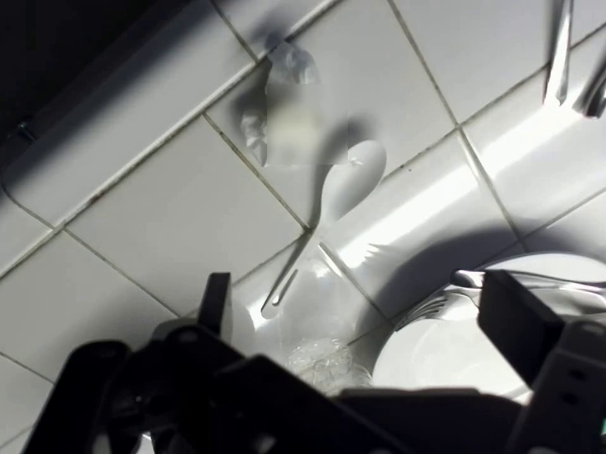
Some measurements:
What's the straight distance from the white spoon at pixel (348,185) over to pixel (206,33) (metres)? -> 0.118 metres
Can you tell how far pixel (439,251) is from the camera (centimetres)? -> 33.7 centimetres
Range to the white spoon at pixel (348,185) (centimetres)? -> 28.4 centimetres
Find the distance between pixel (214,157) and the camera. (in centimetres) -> 26.4 centimetres
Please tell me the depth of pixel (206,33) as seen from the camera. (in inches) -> 9.0 inches
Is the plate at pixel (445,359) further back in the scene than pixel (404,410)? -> yes
